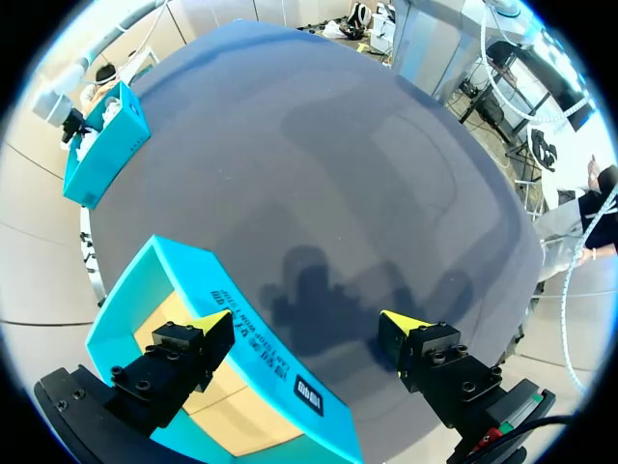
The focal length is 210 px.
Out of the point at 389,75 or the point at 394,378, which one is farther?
the point at 389,75

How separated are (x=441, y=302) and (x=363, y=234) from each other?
0.616ft

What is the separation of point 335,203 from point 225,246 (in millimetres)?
194

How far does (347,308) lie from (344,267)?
6.4cm

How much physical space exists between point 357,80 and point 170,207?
52.0cm

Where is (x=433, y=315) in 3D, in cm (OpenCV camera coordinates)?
(21.5, 13.4, 28.1)

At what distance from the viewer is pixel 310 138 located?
1.158 ft

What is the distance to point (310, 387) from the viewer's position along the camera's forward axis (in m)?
0.23

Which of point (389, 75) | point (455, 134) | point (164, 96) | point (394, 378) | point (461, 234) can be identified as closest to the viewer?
point (394, 378)

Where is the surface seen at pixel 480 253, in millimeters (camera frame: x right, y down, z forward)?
(345, 33, 297)

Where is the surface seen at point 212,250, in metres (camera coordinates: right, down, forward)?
(-0.158, 0.023, 0.317)

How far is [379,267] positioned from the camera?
30.3cm

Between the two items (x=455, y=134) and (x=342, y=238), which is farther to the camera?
(x=455, y=134)

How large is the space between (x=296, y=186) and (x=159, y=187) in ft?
1.00

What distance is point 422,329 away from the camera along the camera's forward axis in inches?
2.94

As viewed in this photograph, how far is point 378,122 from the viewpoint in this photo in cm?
35.8

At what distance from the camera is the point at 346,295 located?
29.6 centimetres

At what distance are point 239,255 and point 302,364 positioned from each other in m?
0.20

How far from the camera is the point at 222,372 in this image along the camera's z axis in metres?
0.27

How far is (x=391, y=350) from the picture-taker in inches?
3.51

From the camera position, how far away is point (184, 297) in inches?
6.51

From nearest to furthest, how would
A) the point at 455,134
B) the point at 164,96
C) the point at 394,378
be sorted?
the point at 394,378, the point at 455,134, the point at 164,96
